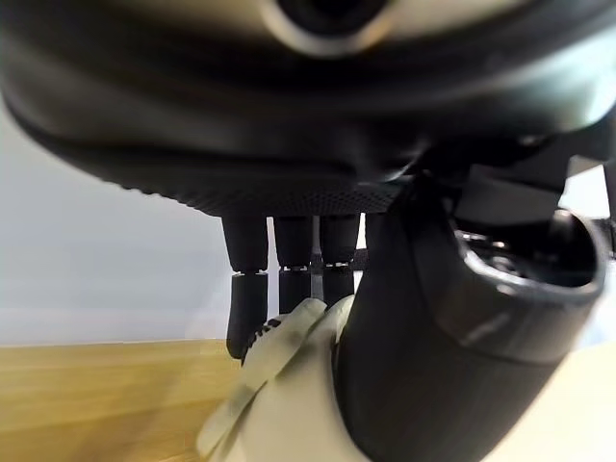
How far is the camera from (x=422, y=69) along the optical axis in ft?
0.153

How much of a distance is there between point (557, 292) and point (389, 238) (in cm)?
3.2

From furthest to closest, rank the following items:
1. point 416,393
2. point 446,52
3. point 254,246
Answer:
point 254,246, point 416,393, point 446,52

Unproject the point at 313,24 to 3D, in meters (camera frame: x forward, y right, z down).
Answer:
(0.042, -0.001, -0.031)

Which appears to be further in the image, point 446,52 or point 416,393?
point 416,393

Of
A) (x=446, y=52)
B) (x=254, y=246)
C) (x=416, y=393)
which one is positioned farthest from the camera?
(x=254, y=246)

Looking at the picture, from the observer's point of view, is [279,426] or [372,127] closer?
[372,127]

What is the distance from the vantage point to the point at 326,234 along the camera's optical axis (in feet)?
0.448

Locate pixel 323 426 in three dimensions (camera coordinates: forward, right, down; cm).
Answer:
(7.8, 0.0, 4.9)

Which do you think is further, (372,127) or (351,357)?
(351,357)

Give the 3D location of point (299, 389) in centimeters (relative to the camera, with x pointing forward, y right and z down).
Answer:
(8.4, -0.6, 4.2)

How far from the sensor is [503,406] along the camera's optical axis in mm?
63

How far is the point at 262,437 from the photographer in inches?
3.35

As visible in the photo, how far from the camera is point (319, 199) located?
7.9 centimetres

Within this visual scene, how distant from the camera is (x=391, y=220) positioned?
0.221 feet

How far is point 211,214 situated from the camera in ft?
0.290

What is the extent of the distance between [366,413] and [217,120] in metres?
0.076

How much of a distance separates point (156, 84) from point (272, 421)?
0.087 metres

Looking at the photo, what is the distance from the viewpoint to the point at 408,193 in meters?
0.065

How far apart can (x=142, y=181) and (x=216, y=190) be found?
0.015m

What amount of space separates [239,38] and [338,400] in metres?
0.084

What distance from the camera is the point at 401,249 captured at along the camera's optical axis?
0.064 metres
